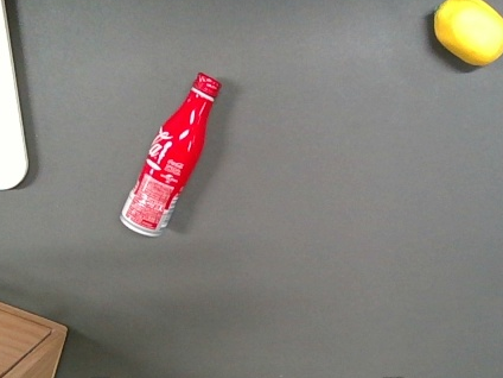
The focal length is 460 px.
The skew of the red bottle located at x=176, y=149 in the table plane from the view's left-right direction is 62°.
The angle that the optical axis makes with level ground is 81°.
